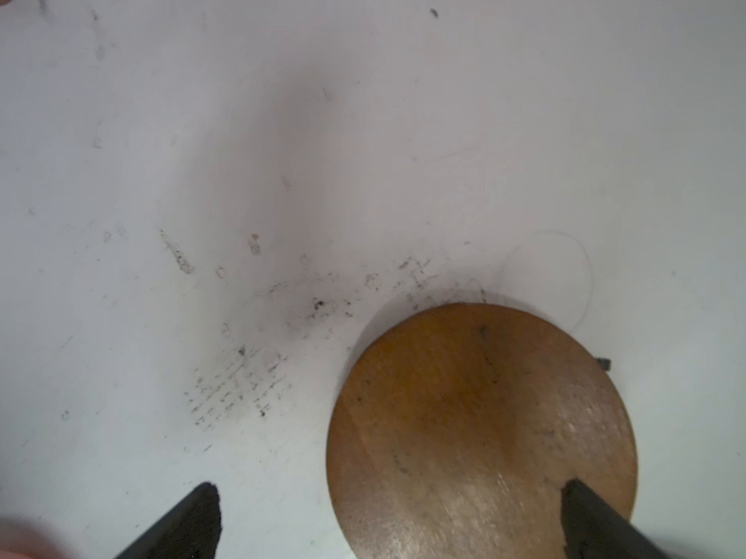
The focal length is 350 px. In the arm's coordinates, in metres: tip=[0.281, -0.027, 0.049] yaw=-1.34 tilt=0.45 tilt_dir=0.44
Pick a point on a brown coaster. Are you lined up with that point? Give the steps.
Brown coaster: at (475, 414)
Going straight down, the gripper lands at: (399, 450)
Error right in the image ≈ 0.028 m
Error up in the image ≈ 0.013 m
Image right, in the arm's axes = (cos(yaw), sin(yaw)) = (cos(-1.34), sin(-1.34)) = (0.229, -0.973)
Image up, in the arm's axes = (-sin(yaw), cos(yaw)) = (0.973, 0.229)
Move = error right · image right + error up · image up = 0.028 · (0.229, -0.973) + 0.013 · (0.973, 0.229) = (0.019, -0.024) m
Target = tip + move = (0.281, -0.027) + (0.019, -0.024) = (0.300, -0.051) m
Length of the move = √(0.019² + (-0.024)²) = 0.031 m
Lined up (within 0.02 m)? 0.031 ≥ 0.02, so no
